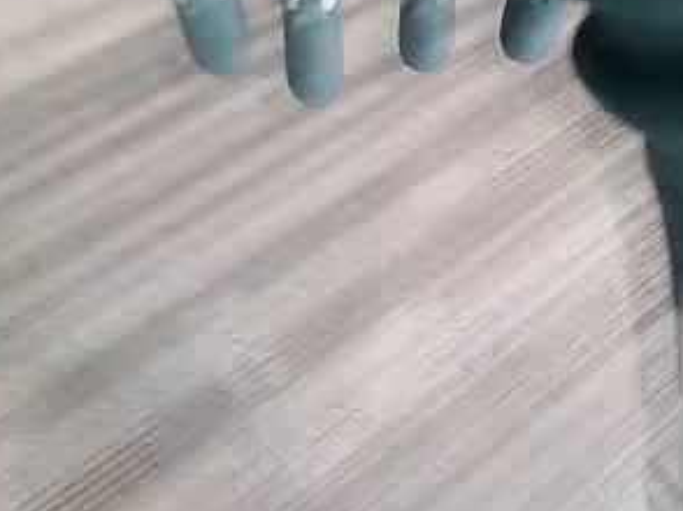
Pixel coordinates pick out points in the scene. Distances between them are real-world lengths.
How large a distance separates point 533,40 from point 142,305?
1.497ft

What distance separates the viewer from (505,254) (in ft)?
2.15

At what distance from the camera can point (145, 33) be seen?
23.81 inches

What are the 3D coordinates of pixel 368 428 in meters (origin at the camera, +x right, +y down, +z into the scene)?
(0.024, 0.149, 0.608)

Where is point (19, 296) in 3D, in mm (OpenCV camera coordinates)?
(-245, 31, 562)

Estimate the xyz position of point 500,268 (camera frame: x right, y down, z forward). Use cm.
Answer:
(15.2, 1.2, 65.4)

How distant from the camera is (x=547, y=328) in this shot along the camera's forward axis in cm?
65.7

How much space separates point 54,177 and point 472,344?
38.2cm

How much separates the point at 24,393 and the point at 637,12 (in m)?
0.56

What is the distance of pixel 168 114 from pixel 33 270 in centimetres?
16.4

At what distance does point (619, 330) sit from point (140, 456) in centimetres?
45.2

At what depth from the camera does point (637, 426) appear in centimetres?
66.4

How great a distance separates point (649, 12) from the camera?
0.301ft

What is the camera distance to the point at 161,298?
584mm

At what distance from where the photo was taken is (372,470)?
604 millimetres

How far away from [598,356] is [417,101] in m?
0.30

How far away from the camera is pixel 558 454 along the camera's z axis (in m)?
0.64

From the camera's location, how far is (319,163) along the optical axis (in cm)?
62.6
